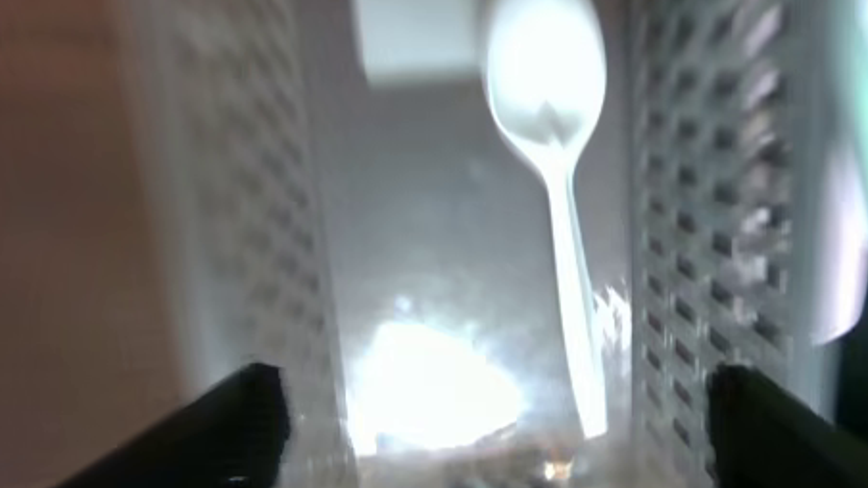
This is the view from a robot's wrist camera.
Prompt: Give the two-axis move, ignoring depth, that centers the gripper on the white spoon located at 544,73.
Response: Shift 1.8 cm right and 1.4 cm up.

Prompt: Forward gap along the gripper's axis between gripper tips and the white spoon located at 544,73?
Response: Something like 12.5 cm.

